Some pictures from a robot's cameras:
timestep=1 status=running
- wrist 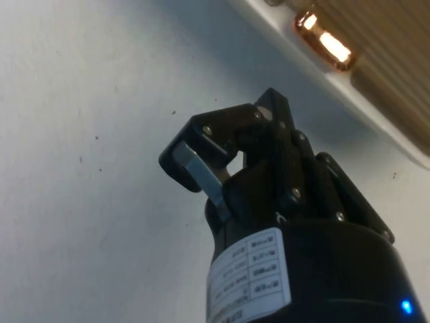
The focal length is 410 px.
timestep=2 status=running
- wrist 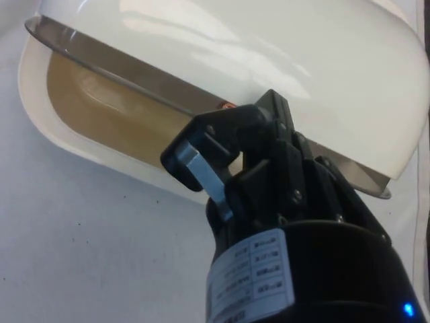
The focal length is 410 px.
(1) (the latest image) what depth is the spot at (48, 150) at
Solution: ~20.6 inches
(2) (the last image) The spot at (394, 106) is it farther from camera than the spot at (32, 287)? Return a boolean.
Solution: false
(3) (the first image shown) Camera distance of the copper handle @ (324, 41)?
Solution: ~9.5 inches
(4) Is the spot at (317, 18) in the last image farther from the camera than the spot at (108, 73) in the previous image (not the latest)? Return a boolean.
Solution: false
